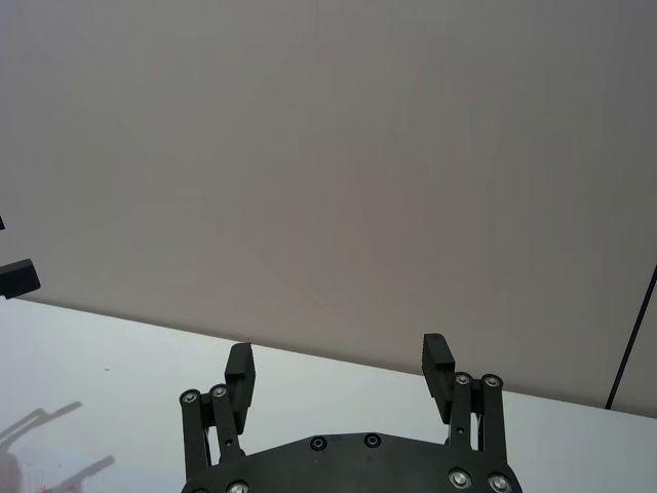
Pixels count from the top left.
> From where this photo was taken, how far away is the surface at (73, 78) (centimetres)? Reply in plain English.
The surface at (73, 78) has a depth from the camera of 43.9 cm.
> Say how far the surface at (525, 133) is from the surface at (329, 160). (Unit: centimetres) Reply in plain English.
From the surface at (525, 133) to the surface at (329, 160) it is 16.7 cm.
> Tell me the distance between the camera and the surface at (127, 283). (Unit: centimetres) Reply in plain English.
From where the picture was taken, the surface at (127, 283) is about 53.7 cm away.
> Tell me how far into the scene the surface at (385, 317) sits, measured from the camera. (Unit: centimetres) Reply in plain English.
In this image, the depth of the surface at (385, 317) is roughly 42.5 cm.
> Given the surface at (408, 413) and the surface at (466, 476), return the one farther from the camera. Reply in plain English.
Seen from the camera, of the surface at (408, 413) and the surface at (466, 476) the further one is the surface at (408, 413).
